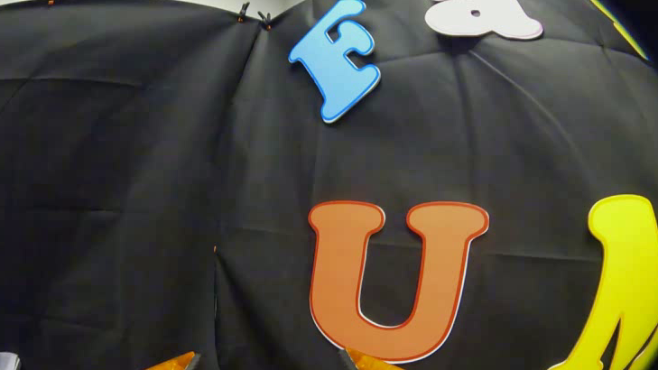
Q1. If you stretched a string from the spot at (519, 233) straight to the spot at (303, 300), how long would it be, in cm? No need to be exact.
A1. 41 centimeters.

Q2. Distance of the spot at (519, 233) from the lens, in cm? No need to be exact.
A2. 32 centimeters.

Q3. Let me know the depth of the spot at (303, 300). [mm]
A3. 514 millimeters.

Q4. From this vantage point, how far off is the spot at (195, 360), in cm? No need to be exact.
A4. 10 centimeters.

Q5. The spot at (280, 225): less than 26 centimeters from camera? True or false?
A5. False.

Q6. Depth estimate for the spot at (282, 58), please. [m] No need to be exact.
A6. 0.73 meters.

